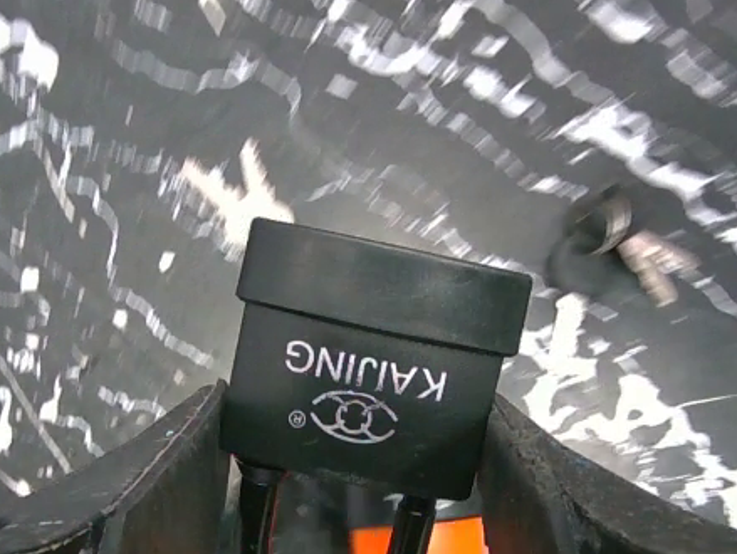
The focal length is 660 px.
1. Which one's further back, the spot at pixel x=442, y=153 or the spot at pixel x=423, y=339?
spot at pixel x=442, y=153
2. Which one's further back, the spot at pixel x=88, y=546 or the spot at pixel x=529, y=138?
spot at pixel x=529, y=138
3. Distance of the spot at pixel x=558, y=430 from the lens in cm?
24.0
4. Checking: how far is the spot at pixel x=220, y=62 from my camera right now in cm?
27.6
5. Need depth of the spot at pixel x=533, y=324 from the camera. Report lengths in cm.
25.3
